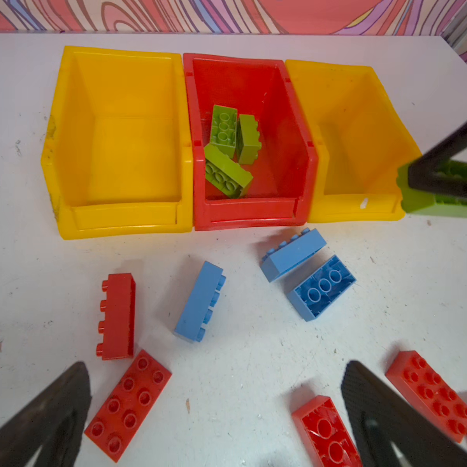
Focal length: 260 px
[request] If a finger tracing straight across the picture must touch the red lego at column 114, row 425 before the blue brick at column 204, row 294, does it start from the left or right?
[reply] left
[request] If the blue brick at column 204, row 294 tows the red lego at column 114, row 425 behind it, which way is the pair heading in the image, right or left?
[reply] right
